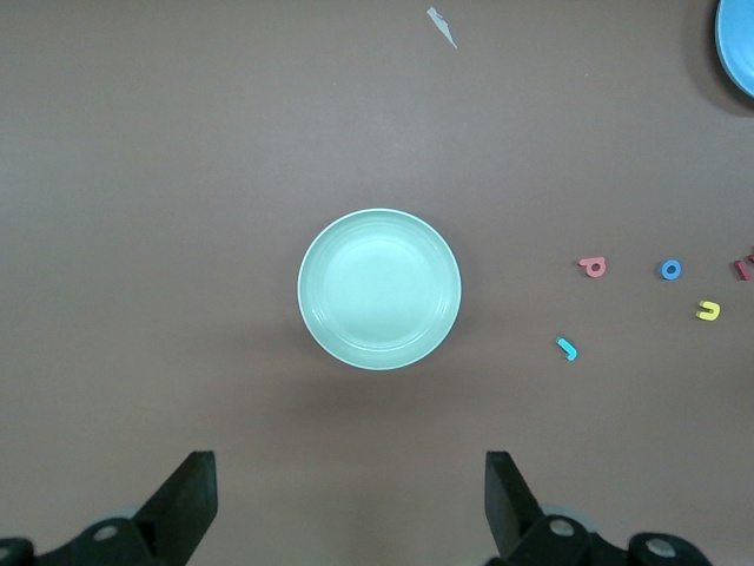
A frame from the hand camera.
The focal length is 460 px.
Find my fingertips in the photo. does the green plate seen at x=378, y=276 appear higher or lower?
higher
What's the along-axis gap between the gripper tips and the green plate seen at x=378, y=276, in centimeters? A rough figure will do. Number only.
41
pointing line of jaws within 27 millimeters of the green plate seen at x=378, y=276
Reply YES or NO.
NO
